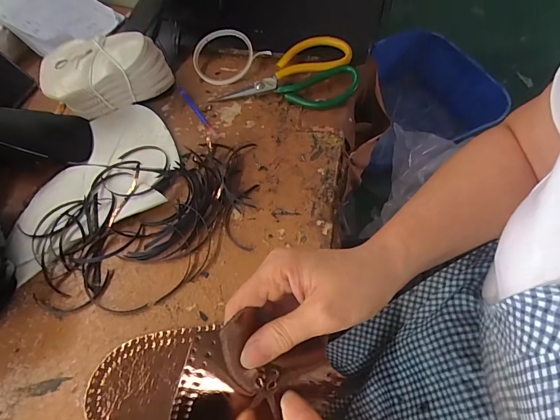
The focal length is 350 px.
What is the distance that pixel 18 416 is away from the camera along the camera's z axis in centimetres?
29.3

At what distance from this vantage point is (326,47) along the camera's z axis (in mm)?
472

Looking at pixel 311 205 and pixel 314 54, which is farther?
pixel 314 54

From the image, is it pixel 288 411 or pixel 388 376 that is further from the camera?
pixel 388 376

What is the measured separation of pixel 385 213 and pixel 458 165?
68.0 cm

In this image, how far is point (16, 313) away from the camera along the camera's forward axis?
1.115ft

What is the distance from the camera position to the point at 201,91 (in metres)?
0.483

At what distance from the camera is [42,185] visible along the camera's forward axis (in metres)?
0.417

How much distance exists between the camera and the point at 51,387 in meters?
0.303

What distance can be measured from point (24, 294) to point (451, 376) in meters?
0.413

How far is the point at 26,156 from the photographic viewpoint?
398 millimetres

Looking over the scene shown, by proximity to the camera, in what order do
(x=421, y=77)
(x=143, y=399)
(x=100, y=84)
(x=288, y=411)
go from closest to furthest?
(x=288, y=411) → (x=143, y=399) → (x=100, y=84) → (x=421, y=77)

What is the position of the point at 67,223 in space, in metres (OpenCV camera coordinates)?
(-0.225, 0.014, 0.375)

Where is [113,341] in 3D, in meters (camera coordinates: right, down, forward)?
(-0.151, 0.119, 0.320)

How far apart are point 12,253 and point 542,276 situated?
0.456 m

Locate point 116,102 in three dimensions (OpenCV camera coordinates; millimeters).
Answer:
(-210, -138, 456)

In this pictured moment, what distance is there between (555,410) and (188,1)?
0.666 m

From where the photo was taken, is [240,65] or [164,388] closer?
[164,388]

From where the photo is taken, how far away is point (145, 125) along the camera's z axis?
1.478 ft

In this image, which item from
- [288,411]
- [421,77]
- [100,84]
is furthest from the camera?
[421,77]

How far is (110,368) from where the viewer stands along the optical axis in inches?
11.99

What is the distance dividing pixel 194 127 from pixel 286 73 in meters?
0.140

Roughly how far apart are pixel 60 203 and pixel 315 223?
277 mm
